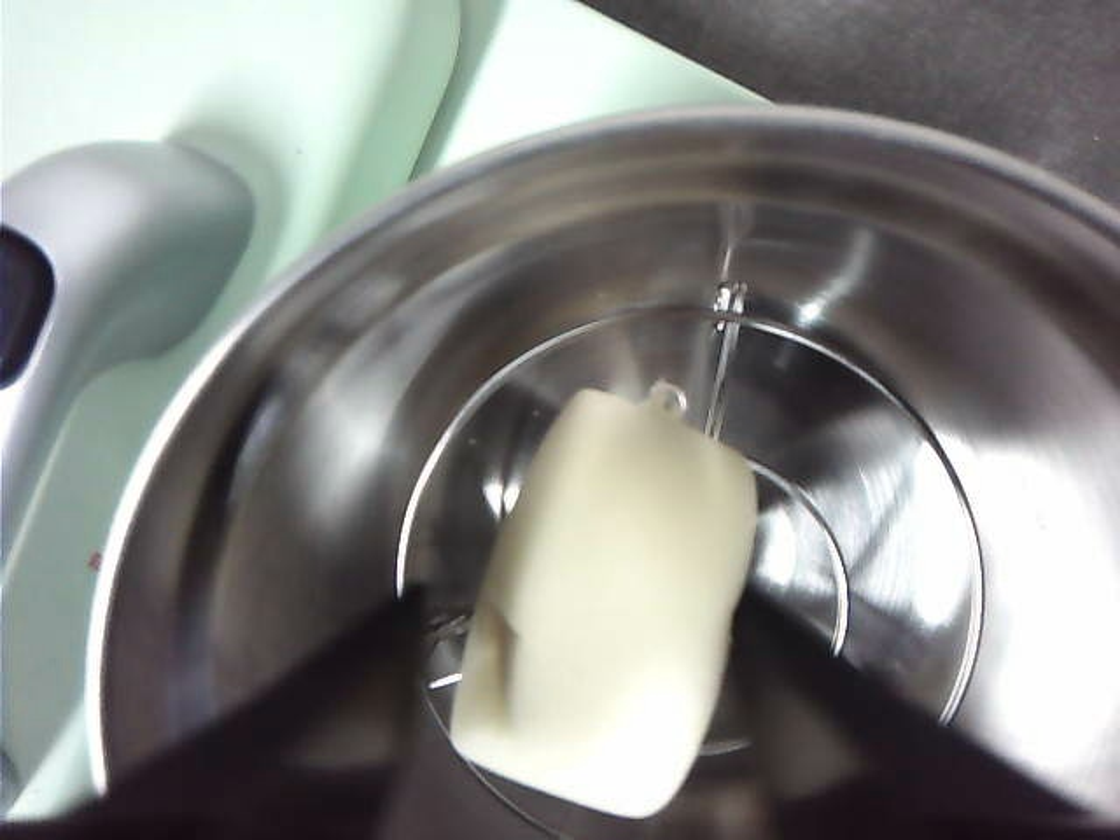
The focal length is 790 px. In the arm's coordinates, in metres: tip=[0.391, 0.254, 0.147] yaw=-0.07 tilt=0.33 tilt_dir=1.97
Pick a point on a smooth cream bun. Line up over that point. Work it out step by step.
Smooth cream bun: at (611, 604)
Where the gripper would land: (580, 607)
Gap right in the picture ≈ 0.007 m
Gap up in the picture ≈ 0.005 m
Picture right, in the arm's axes = (cos(yaw), sin(yaw)) = (cos(-0.07), sin(-0.07)) = (0.998, -0.070)
Picture up, in the arm's axes = (-sin(yaw), cos(yaw)) = (0.070, 0.998)
Move = gap right × picture right + gap up × picture up = 0.007 × (0.998, -0.070) + 0.005 × (0.070, 0.998) = (0.007, 0.005) m
New position = tip + move = (0.391, 0.254) + (0.007, 0.005) = (0.398, 0.259) m
Distance to move = √(0.007² + 0.005²) = 0.009 m
Lined up to begin with (within 0.02 m)? 0.009 < 0.02, so yes
